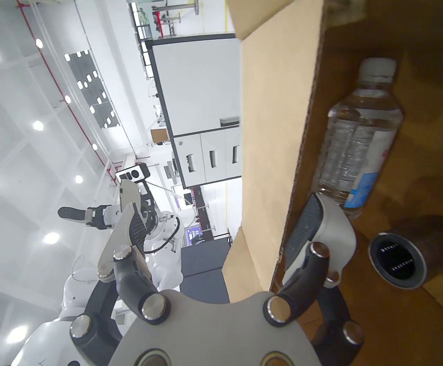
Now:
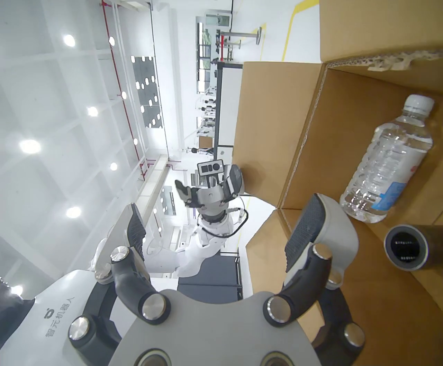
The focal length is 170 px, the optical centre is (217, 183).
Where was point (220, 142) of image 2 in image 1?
[175, 133]
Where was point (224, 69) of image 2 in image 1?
[154, 48]
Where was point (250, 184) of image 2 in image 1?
moved
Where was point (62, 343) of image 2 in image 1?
out of view
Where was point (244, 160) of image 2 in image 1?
moved
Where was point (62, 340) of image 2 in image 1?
out of view
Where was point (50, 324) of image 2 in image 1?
out of view
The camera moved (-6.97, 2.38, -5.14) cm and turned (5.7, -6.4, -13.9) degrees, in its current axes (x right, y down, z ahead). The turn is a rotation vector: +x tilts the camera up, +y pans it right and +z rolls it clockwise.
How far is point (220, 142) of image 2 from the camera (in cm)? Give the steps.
Same point in image 1: (175, 133)
Lens distortion: small
Corrected for the turn = (175, 133) rotated by (-5.7, 6.4, 13.9) degrees = (206, 146)
Shift in x = 206 - 220 = -14 px
Pixels from centre = 206 - 217 = -11 px
Depth = (focal length * move right - pixels from centre * move ahead) / shift = (170 * (-6.97) - (-11) * (-5.14)) / (-14) = (-1184.9 - 56.54) / (-14) = -1241.44 / (-14) = 88.7 cm
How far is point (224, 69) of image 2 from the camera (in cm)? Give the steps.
Same point in image 1: (154, 48)
Lens distortion: too large to triangulate
Estimated depth ≈ 69.2 cm
